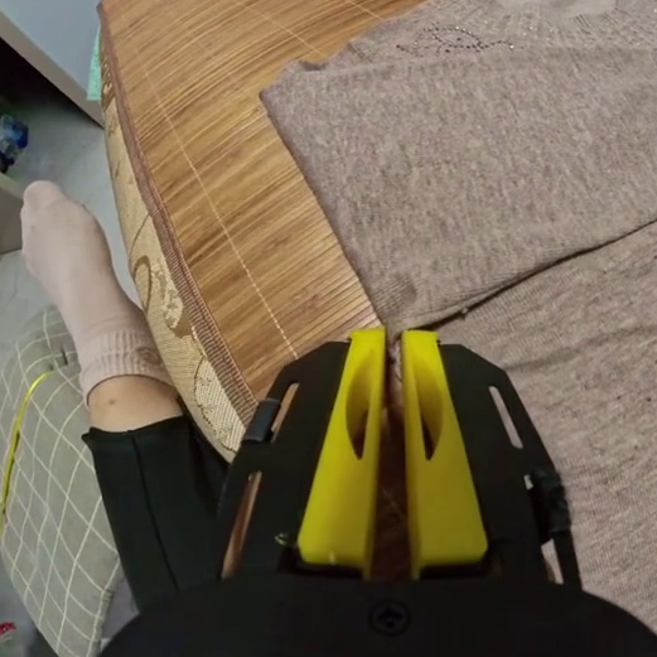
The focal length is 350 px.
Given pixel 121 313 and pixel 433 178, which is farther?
pixel 121 313

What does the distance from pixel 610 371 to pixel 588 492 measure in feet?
0.25

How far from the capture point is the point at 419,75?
24.4cm

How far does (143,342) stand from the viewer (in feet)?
1.11

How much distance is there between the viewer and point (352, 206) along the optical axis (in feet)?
0.76

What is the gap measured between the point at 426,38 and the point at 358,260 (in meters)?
0.23

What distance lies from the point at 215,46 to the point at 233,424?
43.9 centimetres

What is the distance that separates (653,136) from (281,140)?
1.006 feet

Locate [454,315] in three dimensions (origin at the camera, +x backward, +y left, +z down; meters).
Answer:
(-0.203, -0.074, -0.008)

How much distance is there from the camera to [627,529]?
14.3 centimetres

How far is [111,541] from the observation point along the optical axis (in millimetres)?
295

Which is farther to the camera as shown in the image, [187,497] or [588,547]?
[187,497]

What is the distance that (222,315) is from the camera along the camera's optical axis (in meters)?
0.26

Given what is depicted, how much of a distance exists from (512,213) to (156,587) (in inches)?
13.68

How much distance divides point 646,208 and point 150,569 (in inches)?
16.90

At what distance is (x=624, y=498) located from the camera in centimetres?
14.9

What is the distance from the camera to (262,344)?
243 millimetres

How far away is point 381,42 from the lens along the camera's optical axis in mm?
265

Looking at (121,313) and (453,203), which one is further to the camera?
(121,313)

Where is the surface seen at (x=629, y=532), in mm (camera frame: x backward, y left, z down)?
(-142, -178, 126)

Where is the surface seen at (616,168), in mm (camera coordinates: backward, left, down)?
(-186, -201, -120)
